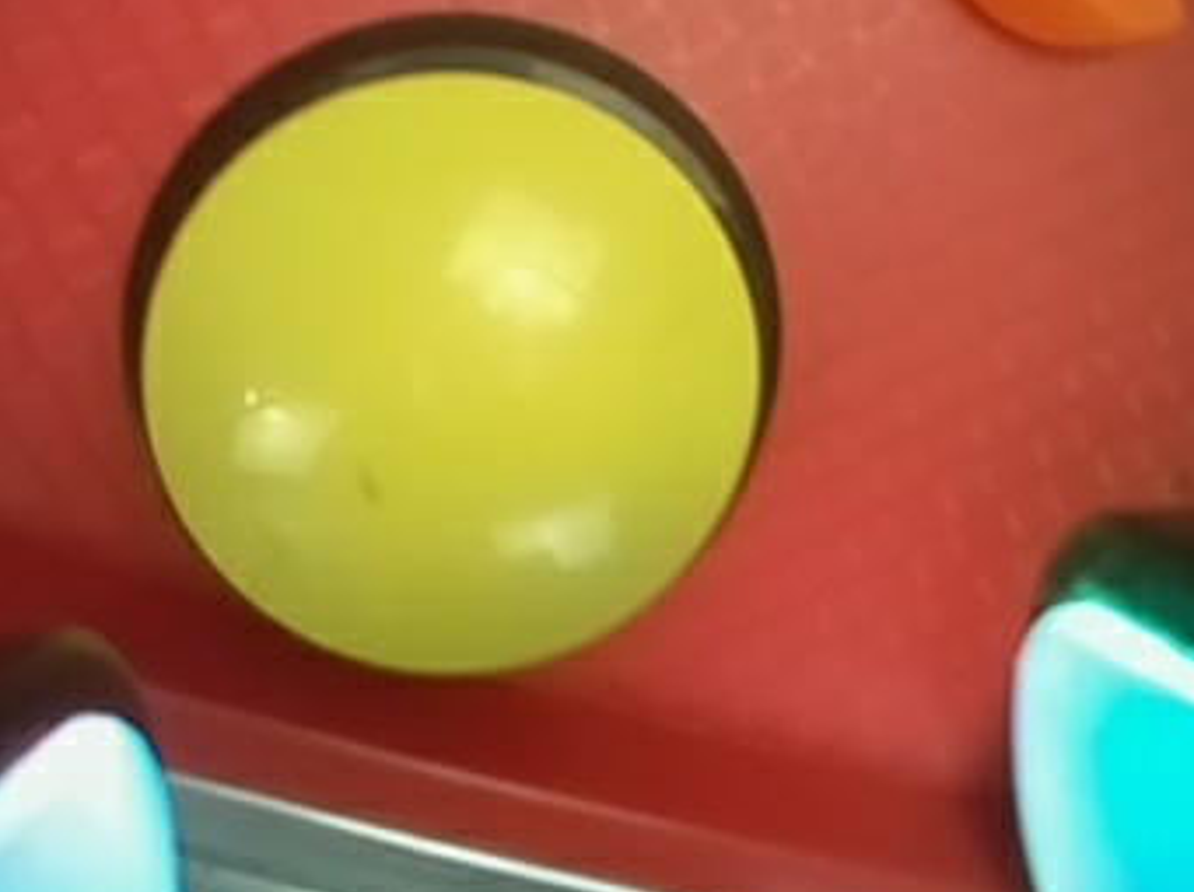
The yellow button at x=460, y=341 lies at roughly 0.126 meters from the camera.
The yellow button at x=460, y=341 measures 0.069 meters across.
